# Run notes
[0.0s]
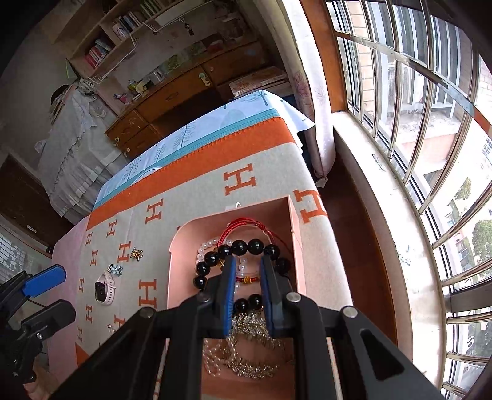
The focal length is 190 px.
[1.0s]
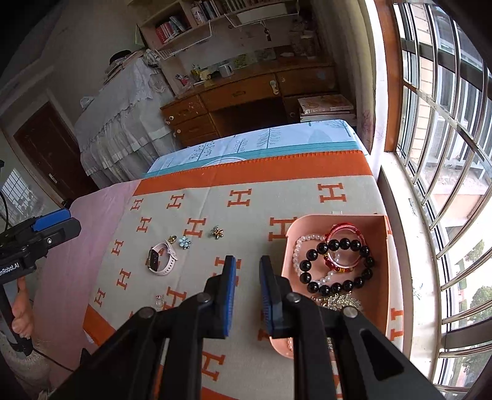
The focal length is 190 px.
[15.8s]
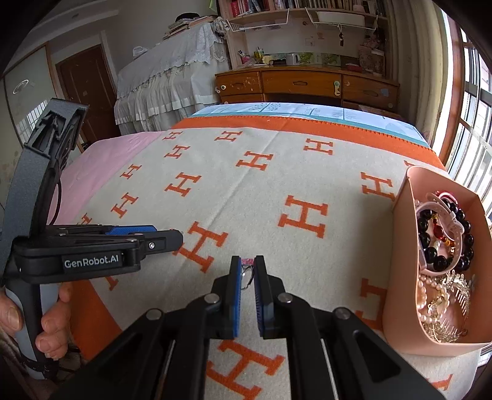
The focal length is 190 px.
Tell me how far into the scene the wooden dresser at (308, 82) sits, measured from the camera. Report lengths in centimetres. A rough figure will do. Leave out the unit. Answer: 85
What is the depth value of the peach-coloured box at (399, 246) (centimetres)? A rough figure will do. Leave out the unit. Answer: 12
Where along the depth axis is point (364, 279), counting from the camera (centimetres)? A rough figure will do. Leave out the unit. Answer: 12
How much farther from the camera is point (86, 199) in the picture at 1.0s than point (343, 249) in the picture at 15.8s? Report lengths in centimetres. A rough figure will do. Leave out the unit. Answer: 102
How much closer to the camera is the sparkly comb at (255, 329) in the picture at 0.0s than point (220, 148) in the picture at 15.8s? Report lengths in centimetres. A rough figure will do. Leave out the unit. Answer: 16
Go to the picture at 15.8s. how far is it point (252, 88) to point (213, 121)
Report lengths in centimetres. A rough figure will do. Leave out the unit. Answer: 85
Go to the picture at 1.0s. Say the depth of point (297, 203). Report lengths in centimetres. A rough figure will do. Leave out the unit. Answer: 31
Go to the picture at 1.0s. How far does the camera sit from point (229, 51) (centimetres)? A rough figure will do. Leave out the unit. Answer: 111
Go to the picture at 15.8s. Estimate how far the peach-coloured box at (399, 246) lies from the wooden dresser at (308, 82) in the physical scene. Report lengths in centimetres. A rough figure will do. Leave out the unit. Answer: 109
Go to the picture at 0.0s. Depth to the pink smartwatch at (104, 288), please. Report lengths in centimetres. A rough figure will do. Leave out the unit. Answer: 28
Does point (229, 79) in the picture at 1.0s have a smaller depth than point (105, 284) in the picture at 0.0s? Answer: nope
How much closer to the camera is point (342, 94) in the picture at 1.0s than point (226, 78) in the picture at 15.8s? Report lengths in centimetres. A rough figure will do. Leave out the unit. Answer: 25
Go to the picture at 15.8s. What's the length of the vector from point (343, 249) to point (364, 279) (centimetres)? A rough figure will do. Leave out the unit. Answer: 3
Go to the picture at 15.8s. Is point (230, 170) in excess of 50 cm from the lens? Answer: nope
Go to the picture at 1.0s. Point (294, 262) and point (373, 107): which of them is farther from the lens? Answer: point (373, 107)
